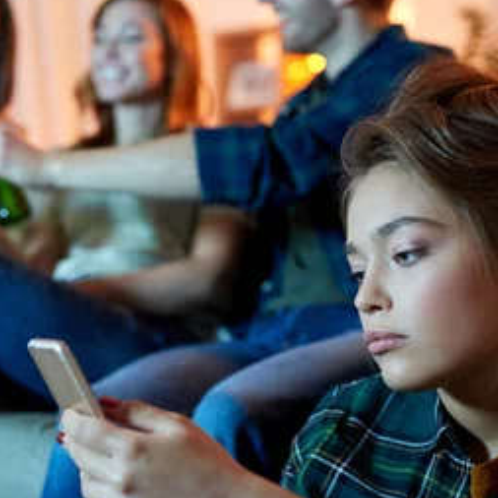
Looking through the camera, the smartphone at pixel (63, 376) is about 141 cm away.
